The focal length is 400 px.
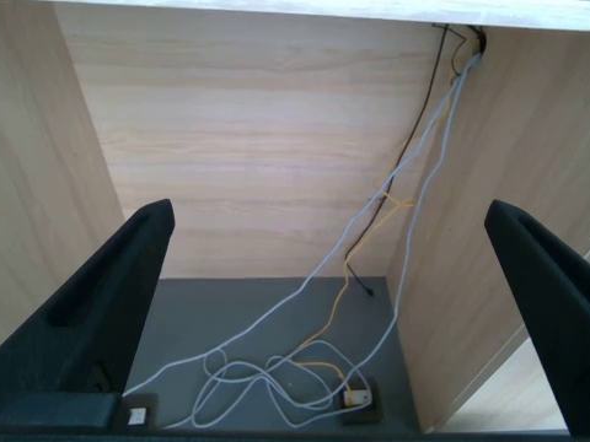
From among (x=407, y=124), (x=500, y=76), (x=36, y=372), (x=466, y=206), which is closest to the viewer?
(x=36, y=372)

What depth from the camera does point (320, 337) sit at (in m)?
1.085

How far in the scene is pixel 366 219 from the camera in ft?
3.455

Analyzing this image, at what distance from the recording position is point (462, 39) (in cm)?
74.0

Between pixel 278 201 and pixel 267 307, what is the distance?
0.312 meters

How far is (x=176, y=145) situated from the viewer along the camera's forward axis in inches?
34.65

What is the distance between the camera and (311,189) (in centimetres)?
98.0

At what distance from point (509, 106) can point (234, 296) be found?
31.86 inches

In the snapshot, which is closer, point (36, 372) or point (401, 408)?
point (36, 372)

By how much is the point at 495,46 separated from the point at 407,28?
0.152 m

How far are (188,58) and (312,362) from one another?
748 millimetres

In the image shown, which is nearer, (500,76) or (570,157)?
(570,157)

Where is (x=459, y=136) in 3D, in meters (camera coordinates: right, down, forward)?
(0.313, -0.159, 0.794)

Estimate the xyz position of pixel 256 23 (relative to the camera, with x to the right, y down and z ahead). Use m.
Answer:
(-0.066, -0.335, 0.722)

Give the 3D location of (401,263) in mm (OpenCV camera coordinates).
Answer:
(279, 115, 1086)

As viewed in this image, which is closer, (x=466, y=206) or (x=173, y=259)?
(x=466, y=206)

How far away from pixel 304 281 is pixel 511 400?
588 millimetres

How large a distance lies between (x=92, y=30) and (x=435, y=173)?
2.292 ft

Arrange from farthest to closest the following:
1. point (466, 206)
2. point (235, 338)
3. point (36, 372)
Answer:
1. point (235, 338)
2. point (466, 206)
3. point (36, 372)

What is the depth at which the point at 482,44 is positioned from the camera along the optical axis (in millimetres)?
721

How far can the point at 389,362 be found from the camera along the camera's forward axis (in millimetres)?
1056

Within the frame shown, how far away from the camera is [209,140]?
0.876 meters

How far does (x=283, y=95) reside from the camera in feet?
2.669
